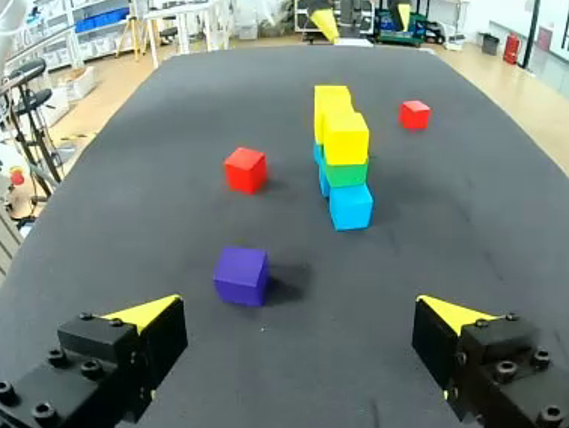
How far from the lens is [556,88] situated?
8.743 feet

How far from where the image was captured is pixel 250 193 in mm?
309

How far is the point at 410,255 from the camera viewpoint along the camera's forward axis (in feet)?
0.806

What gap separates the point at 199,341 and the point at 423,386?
0.494ft

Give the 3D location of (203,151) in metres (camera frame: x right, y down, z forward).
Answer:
(-0.097, -0.074, 0.369)

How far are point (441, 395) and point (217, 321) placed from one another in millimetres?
159

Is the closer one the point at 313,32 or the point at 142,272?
the point at 142,272

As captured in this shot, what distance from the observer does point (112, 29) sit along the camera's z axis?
3433 millimetres

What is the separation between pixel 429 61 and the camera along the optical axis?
0.623 metres

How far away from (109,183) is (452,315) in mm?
363

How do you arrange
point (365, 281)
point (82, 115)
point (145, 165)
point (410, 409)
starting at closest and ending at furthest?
point (410, 409), point (365, 281), point (145, 165), point (82, 115)

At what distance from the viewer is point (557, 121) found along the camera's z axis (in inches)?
79.38

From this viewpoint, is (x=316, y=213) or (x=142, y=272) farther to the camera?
(x=316, y=213)

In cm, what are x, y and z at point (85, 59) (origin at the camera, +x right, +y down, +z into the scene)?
(-303.5, -219.6, 364.3)

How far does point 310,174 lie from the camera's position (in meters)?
0.329

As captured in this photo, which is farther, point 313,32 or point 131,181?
point 313,32

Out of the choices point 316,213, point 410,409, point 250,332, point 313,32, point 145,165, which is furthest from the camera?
point 313,32

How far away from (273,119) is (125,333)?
0.385 m

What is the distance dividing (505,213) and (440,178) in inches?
3.25

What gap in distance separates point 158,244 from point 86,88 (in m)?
3.385

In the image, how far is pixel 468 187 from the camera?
30.3 cm

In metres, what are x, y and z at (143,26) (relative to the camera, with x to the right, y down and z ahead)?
(-1.922, -2.411, 3.373)

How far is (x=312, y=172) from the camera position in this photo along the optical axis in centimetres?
33.1
